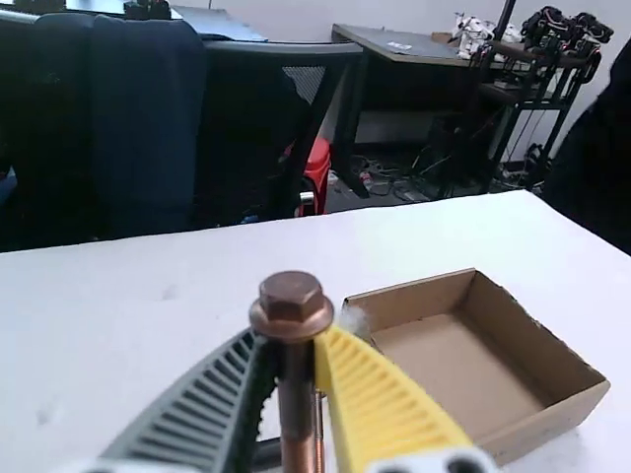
<question>Depth-wise, the spot at pixel (347, 241) or the copper-coloured hex-head metal bolt located at (287, 304): which comes first?
1. the copper-coloured hex-head metal bolt located at (287, 304)
2. the spot at pixel (347, 241)</question>
<answer>1</answer>
<question>Depth-wise, the spot at pixel (462, 170) or the spot at pixel (110, 258): which comes first?
1. the spot at pixel (110, 258)
2. the spot at pixel (462, 170)</question>
<answer>1</answer>
<question>Depth-wise, the spot at pixel (333, 133) or the spot at pixel (550, 357): which comes first?
1. the spot at pixel (550, 357)
2. the spot at pixel (333, 133)</question>
<answer>1</answer>
<question>Depth-wise, the spot at pixel (474, 415) or the spot at pixel (219, 363): which comes first?
1. the spot at pixel (474, 415)
2. the spot at pixel (219, 363)</question>
<answer>2</answer>
